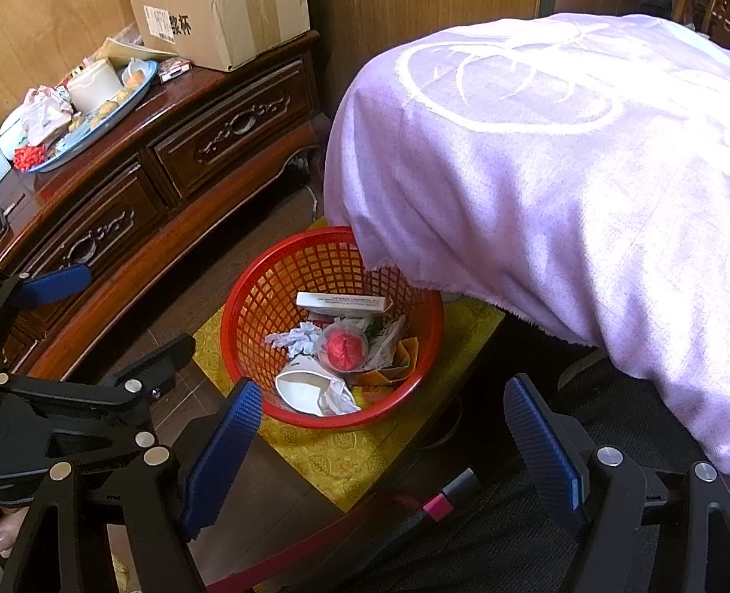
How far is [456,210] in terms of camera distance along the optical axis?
0.215m

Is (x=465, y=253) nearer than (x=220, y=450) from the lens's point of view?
No

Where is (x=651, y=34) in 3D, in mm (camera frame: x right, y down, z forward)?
(374, -344, 276)

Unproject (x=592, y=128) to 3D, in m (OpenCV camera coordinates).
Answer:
(0.133, -0.098, 0.170)

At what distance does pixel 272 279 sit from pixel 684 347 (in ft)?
1.227

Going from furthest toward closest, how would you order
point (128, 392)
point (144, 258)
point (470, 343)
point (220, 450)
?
point (144, 258) → point (470, 343) → point (128, 392) → point (220, 450)

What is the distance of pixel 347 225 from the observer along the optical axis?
386 millimetres

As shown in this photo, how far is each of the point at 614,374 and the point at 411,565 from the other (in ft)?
0.523

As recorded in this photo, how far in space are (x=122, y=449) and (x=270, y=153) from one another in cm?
67.0

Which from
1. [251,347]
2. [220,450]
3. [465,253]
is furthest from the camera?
[251,347]

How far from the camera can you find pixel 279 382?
38.7cm

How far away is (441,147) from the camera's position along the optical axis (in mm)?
195

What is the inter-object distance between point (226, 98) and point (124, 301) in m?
0.399

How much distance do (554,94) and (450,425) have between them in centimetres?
44.8

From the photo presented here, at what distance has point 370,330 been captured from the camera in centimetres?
42.2

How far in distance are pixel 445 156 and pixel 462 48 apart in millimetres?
123

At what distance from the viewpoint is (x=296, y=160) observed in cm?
78.2

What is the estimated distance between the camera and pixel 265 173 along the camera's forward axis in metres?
0.684

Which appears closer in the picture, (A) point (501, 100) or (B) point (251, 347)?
(A) point (501, 100)

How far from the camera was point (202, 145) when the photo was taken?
54.1cm

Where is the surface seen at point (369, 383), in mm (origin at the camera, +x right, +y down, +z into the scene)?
(5, 98, 410)

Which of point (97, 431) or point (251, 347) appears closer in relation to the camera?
point (97, 431)

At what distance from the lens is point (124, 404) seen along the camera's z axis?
11.4 cm
